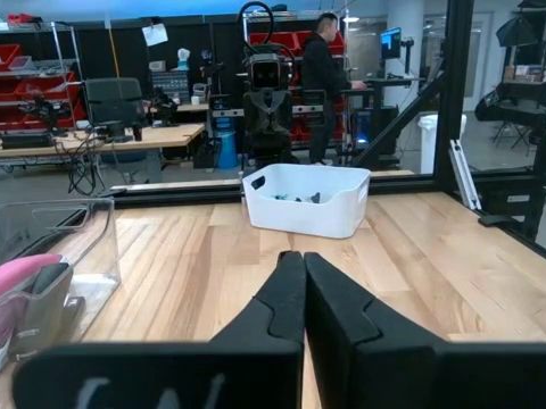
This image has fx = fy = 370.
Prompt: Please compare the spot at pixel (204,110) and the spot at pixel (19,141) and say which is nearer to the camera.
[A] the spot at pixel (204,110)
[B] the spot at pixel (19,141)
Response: [B] the spot at pixel (19,141)

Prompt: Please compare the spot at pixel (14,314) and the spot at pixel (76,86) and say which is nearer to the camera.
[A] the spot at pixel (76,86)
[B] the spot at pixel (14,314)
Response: [B] the spot at pixel (14,314)

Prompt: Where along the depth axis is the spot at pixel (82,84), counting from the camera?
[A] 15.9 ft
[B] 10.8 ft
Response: [A] 15.9 ft

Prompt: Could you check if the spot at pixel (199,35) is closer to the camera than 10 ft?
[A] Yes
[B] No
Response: [B] No

